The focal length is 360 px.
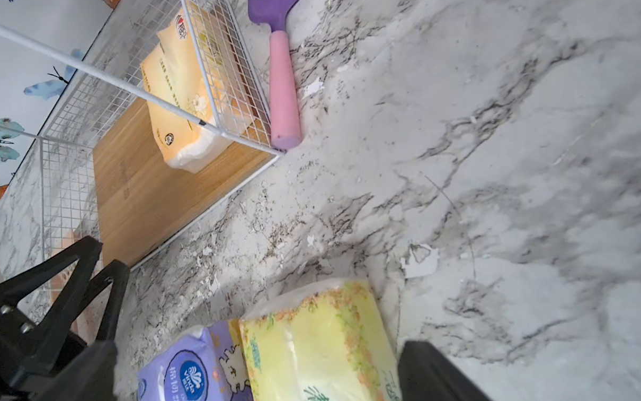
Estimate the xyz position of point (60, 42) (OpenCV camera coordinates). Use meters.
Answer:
(-0.461, -0.262, 0.534)

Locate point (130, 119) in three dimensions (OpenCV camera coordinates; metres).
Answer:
(-0.250, -0.099, 0.423)

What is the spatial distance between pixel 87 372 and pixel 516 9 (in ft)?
0.924

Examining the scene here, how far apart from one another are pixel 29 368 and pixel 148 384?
12.6 centimetres

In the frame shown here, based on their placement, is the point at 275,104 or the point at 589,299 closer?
the point at 589,299

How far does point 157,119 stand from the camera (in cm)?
31.5

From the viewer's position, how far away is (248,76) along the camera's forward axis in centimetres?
32.9

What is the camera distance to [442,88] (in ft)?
0.845

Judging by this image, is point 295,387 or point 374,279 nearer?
point 295,387

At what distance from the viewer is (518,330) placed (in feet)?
0.746

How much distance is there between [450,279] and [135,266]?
333 millimetres

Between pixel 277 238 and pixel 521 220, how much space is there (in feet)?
0.553

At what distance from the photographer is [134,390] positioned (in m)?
0.379

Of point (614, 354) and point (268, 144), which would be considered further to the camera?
point (268, 144)

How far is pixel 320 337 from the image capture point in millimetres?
224

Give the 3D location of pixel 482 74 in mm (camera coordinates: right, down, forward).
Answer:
(100, -76, 247)

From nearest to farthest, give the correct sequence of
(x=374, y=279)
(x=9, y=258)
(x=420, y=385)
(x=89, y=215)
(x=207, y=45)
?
(x=420, y=385), (x=374, y=279), (x=207, y=45), (x=89, y=215), (x=9, y=258)

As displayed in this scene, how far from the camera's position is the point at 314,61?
308mm

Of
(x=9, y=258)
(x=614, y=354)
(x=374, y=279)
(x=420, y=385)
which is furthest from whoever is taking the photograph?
(x=9, y=258)

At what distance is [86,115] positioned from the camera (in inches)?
20.23

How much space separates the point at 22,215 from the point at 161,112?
1.733ft

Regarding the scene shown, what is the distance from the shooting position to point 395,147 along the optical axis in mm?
268

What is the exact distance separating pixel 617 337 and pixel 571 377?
0.092 feet
